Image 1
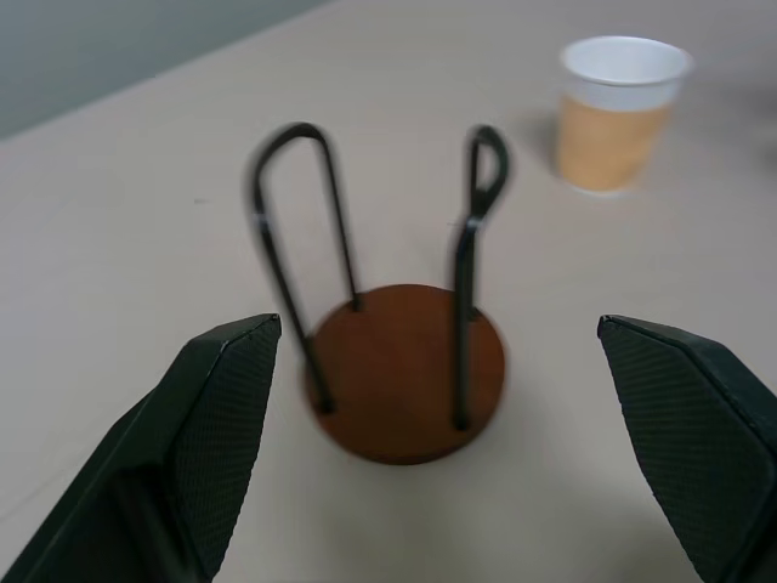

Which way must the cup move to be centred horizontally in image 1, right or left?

left

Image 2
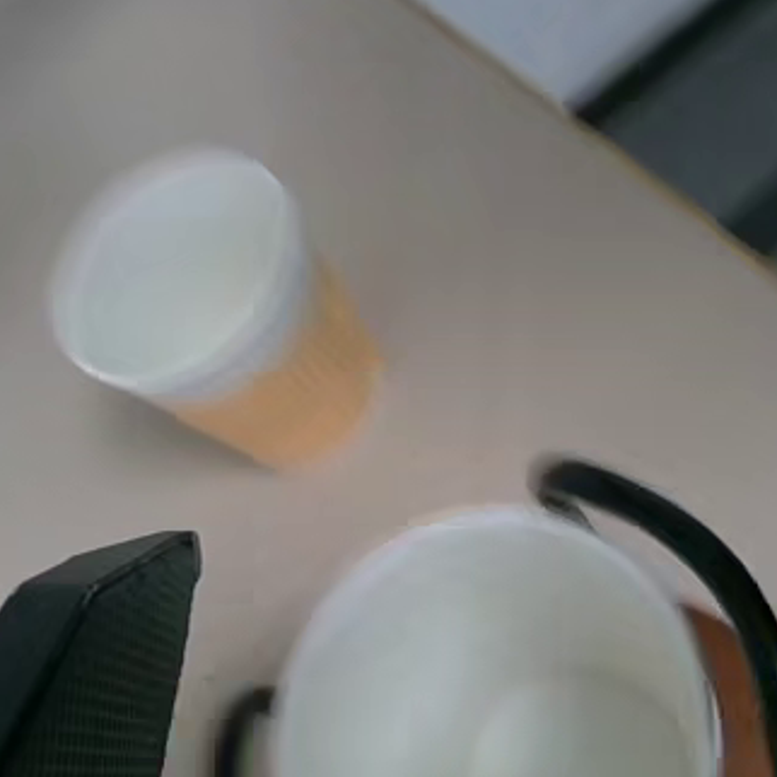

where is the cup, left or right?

left

